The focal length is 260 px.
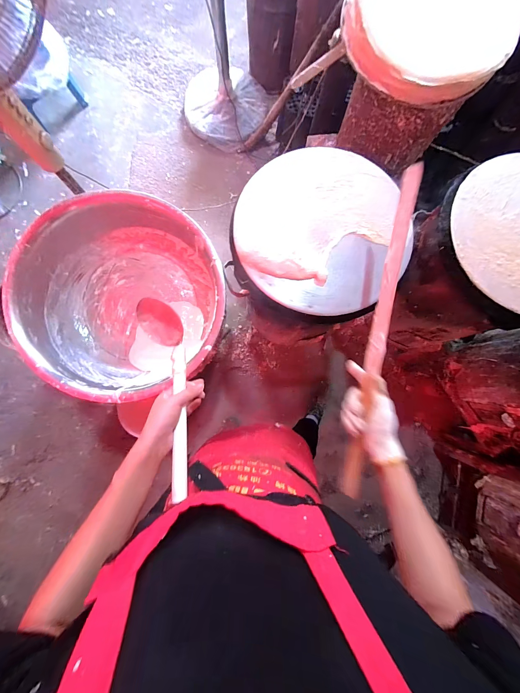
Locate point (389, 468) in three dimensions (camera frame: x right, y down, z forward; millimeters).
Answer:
(213, 201, 436)

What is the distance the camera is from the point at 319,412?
1.214 m

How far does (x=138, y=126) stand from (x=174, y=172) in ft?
1.249

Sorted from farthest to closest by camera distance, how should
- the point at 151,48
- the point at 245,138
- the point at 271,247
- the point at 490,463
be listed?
the point at 151,48, the point at 245,138, the point at 490,463, the point at 271,247

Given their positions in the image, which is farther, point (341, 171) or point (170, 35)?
point (170, 35)

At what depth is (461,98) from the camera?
2.031 ft

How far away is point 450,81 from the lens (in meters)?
0.566

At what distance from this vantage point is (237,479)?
0.409 metres

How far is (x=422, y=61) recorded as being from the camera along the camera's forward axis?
0.566 metres

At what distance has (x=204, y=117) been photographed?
4.707 ft

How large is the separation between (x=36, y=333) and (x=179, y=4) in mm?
2298

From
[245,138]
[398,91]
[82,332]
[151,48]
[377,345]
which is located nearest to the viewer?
[377,345]

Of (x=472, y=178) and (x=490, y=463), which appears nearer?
(x=472, y=178)

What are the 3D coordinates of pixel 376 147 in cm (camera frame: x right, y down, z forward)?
(34.2, -58.4, 77.5)

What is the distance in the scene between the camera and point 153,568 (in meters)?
0.210

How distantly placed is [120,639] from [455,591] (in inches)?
15.10

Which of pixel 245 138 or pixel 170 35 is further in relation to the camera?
pixel 170 35

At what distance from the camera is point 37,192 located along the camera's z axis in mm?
1452

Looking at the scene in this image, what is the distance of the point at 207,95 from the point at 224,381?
156.0cm

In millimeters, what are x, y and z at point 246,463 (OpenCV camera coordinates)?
(-24, 207, 468)

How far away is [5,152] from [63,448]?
1507 millimetres

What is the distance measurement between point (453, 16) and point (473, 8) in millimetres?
50

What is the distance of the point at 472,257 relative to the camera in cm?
55.8
